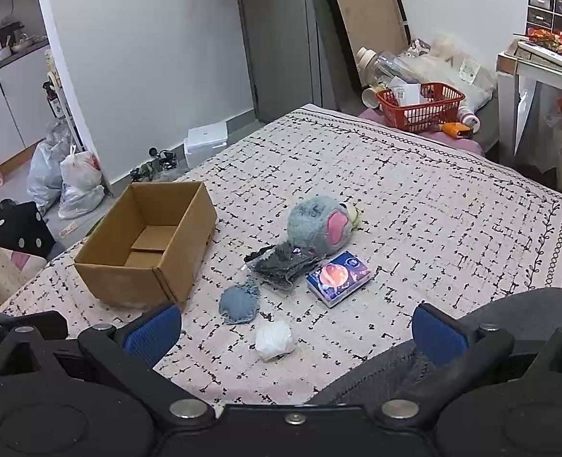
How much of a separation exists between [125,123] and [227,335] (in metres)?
1.334

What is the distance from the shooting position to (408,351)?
0.193m

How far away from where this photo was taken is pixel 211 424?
55 millimetres

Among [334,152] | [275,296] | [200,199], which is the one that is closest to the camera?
[275,296]

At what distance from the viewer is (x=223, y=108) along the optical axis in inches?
70.48

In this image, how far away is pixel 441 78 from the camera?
2.930 feet

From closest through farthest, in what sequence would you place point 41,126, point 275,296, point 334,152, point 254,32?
1. point 275,296
2. point 334,152
3. point 254,32
4. point 41,126

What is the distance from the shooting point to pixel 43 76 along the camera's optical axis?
1.924 meters

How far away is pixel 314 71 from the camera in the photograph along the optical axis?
4.883ft

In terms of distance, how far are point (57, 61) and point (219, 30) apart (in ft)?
2.581

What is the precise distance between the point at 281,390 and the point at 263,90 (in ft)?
5.570

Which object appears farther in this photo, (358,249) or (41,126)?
(41,126)

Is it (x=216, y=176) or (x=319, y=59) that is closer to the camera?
(x=216, y=176)

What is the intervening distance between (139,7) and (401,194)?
1.346 m

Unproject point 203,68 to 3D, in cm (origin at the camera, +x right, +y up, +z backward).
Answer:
(-37.9, 76.9, -160.1)

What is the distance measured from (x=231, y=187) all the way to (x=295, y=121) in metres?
0.277

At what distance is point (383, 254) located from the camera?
1.614 feet

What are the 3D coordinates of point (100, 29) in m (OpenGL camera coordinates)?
(-0.744, 0.795, -1.166)

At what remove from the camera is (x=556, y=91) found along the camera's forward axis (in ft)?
2.440

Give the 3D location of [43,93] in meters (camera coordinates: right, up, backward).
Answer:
(-1.666, 0.913, -1.981)

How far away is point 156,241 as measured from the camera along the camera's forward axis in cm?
59.9

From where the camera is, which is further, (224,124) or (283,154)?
(224,124)

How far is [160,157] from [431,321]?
1577 millimetres
